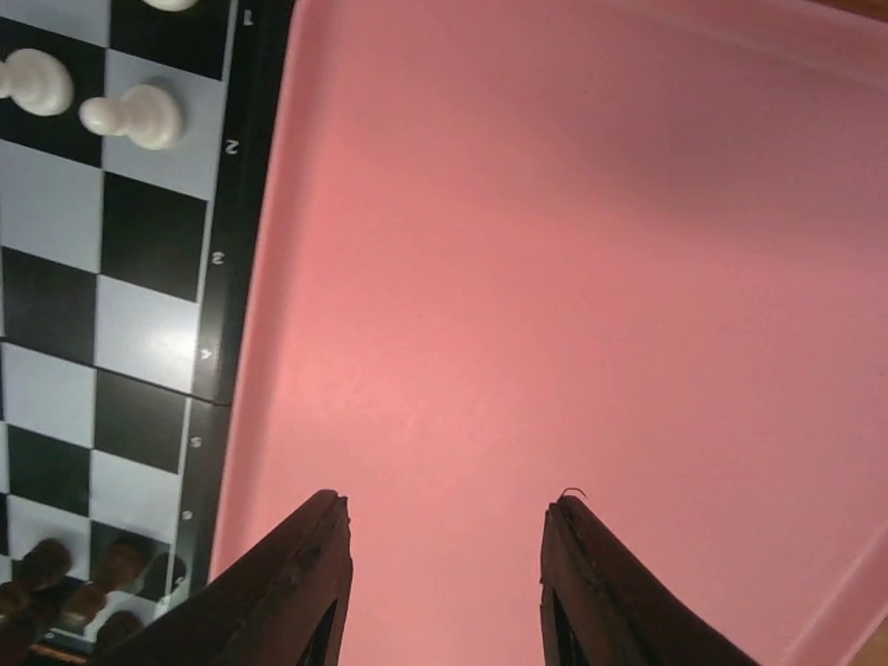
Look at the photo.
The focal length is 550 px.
What is the depth gap between the gripper fingertips and the white pawn near (146, 117), along the approach direction only?
Options: 8 centimeters | 4 centimeters | 15 centimeters
8 centimeters
gripper to the pink tray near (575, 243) move?? left right up down fwd back
Options: 4 centimeters left, 3 centimeters down, 8 centimeters forward | 4 centimeters right, 3 centimeters up, 8 centimeters forward | 4 centimeters left, 3 centimeters up, 8 centimeters forward | 4 centimeters right, 3 centimeters down, 8 centimeters forward
4 centimeters right, 3 centimeters up, 8 centimeters forward
What offset, measured in the gripper's frame, separates the fingertips from the board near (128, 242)?
Options: 9 centimeters left, 3 centimeters down, 8 centimeters forward | 9 centimeters right, 3 centimeters down, 8 centimeters forward | 9 centimeters right, 3 centimeters up, 8 centimeters forward | 9 centimeters left, 3 centimeters up, 8 centimeters forward
9 centimeters left, 3 centimeters up, 8 centimeters forward
how far should the hand go to the side and up or down to be in front of the white pawn near (146, 117)
Options: 8 centimeters right, 6 centimeters down | 8 centimeters left, 6 centimeters up | 8 centimeters left, 6 centimeters down | 8 centimeters right, 6 centimeters up
8 centimeters left, 6 centimeters up
